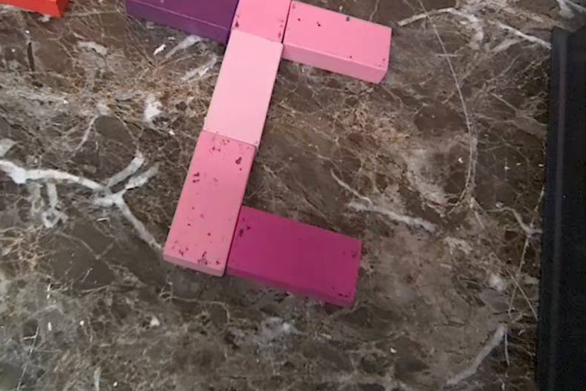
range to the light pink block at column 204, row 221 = 23 centimeters
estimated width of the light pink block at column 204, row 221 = 3 centimeters
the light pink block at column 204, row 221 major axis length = 6 centimeters
